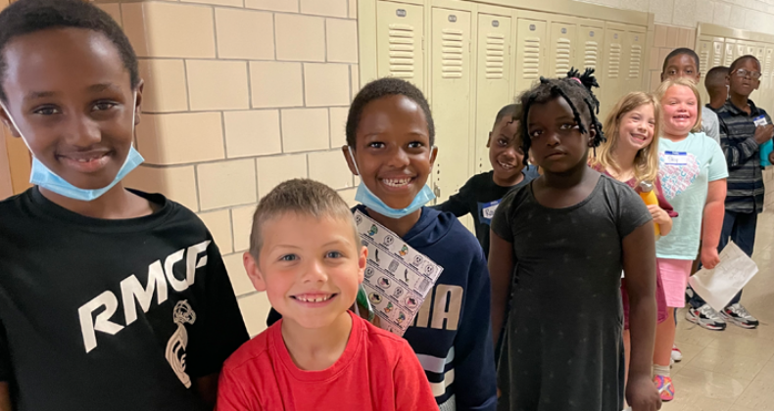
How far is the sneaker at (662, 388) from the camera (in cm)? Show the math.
Edge pixels: (660, 374), (669, 401)
Real span across the line of sight ≈ 14.3 cm
Span in the image = √((669 - 660)² + (401 - 374)²) = 28 px
Focal length ≈ 500 px
Depth = focal length · real span / span in the image = 500 · 14.3 / 28 = 255.4 cm
